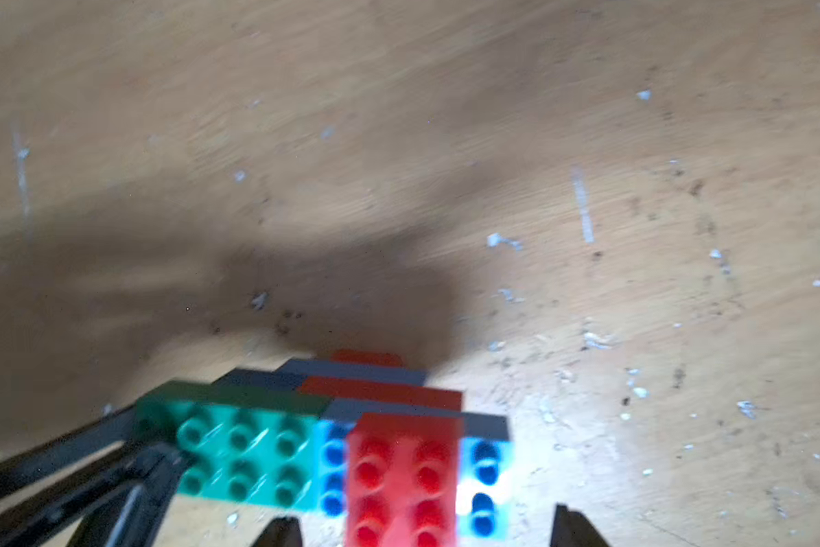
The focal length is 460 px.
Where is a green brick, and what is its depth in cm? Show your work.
Pixel: (243, 431)
Endpoints: (141, 431), (317, 454)
Apparent size = sqrt((317 - 141)^2 + (454 - 431)^2) = 177 px
Real size: about 5.9 cm
Distance = focal length * real size / apparent size = 460 * 5.9 / 177 = 15.3 cm
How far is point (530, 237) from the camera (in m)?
0.21
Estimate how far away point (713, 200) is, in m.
0.20
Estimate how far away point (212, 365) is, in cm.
23.3
